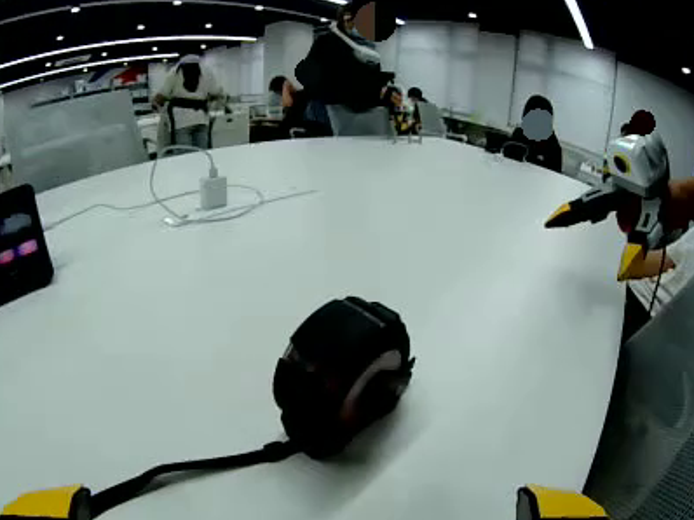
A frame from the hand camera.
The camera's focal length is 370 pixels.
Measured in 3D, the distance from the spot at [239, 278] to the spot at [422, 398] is 23.8 cm.
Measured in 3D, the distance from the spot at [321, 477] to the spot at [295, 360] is 7.6 cm.
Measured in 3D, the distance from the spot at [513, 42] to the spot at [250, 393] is 648.2 cm.
